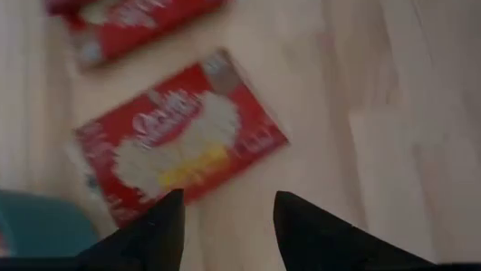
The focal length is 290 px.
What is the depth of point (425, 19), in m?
0.256
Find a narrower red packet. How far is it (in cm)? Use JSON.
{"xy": [192, 131], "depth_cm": 25.5}
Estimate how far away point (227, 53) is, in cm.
27.0
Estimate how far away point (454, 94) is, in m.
0.245
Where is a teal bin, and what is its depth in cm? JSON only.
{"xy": [45, 228], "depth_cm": 20.9}
